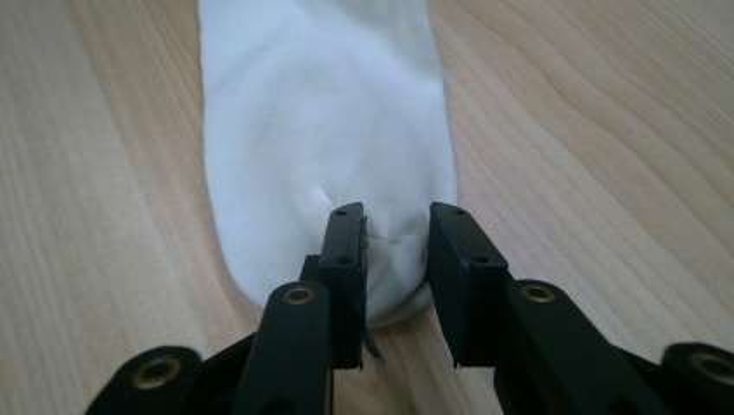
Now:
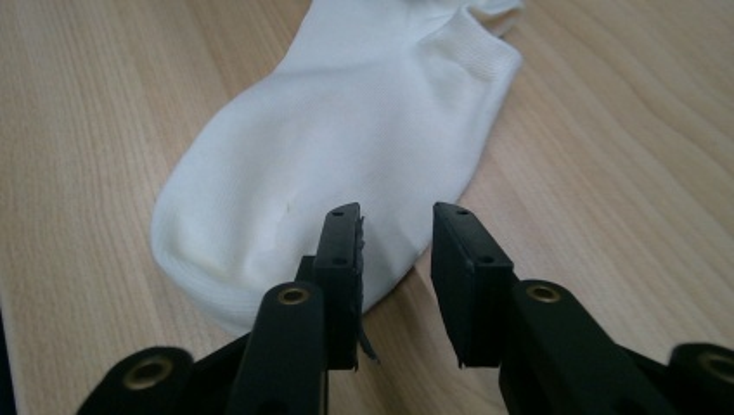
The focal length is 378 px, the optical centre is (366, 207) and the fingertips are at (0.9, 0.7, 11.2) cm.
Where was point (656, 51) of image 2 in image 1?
[572, 35]
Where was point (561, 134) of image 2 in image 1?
[470, 131]
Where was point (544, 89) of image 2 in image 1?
[454, 83]
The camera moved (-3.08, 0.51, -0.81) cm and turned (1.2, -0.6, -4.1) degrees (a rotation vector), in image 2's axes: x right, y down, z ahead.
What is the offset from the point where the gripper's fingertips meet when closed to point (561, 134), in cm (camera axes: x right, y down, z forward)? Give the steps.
Same point in image 1: (470, 131)
Lens distortion: small
Without the rotation = (470, 131) rotated by (-1.2, 0.6, 4.1) degrees = (479, 147)
Shift in x = 479 - 561 = -82 px
Pixels from centre = 479 - 366 = 113 px
Depth = (focal length * move right - pixels from centre * move ahead) / shift = (378 * (-3.08) - 113 * (-0.81)) / (-82) = (-1164.24 - (-91.53)) / (-82) = -1072.71 / (-82) = 13.1 cm
Right of the camera = (x - centre x) * depth / focal length = (561 - 366) * 13.1 / 378 = 6.8 cm
Down from the camera = (y - centre y) * depth / focal length = (134 - 207) * 13.1 / 378 = -2.5 cm
From the fingertips = (right, down, depth) - fingertips = (6.8, -2.5, 13.1) - (0.9, 0.7, 11.2) = (5.9, -3.2, 1.9) cm
Between the fingers? no
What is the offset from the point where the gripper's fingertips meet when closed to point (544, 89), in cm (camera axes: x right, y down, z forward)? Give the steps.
Same point in image 1: (454, 83)
Lens distortion: small
Without the rotation = (454, 83) rotated by (-1.2, 0.6, 4.1) degrees = (466, 98)
Shift in x = 466 - 544 = -78 px
Pixels from centre = 466 - 366 = 100 px
Depth = (focal length * move right - pixels from centre * move ahead) / shift = (378 * (-3.08) - 100 * (-0.81)) / (-78) = (-1164.24 - (-81)) / (-78) = -1083.24 / (-78) = 13.9 cm
Right of the camera = (x - centre x) * depth / focal length = (544 - 366) * 13.9 / 378 = 6.5 cm
Down from the camera = (y - centre y) * depth / focal length = (89 - 207) * 13.9 / 378 = -4.3 cm
From the fingertips = (right, down, depth) - fingertips = (6.5, -4.3, 13.9) - (0.9, 0.7, 11.2) = (5.6, -5.0, 2.7) cm
Between the fingers? no
